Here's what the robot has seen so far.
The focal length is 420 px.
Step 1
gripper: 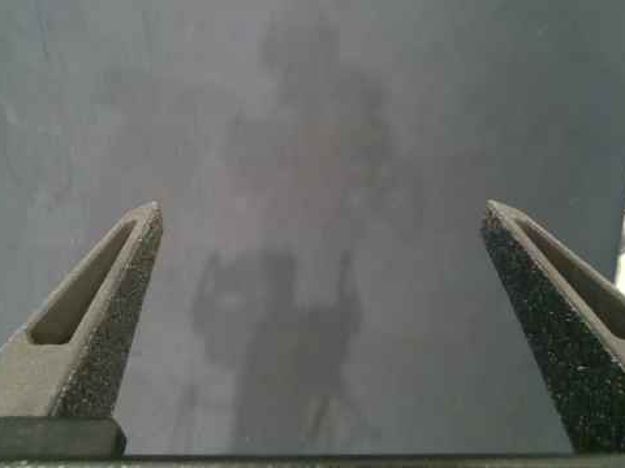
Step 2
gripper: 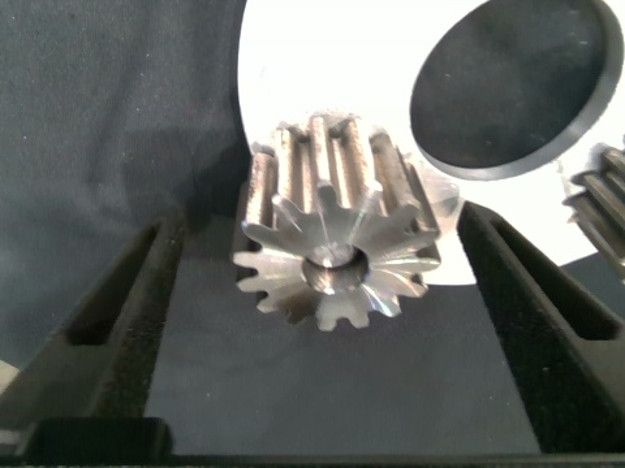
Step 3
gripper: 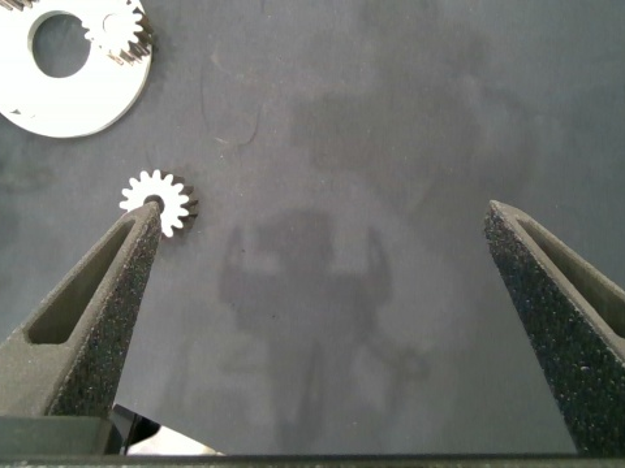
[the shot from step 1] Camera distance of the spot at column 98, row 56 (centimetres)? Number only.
31.9
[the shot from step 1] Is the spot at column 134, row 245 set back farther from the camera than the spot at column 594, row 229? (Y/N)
N
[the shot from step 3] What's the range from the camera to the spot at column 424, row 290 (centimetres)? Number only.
33.5
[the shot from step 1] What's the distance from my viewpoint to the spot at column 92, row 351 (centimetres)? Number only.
7.7
